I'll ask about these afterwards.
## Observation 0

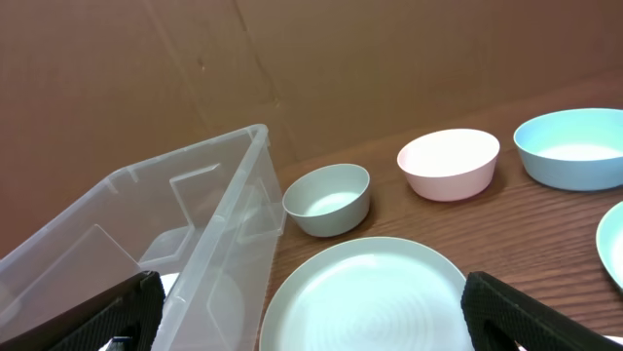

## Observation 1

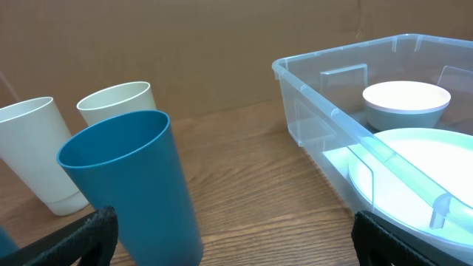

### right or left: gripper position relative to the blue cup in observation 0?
Left.

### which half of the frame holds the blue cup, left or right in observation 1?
Left.

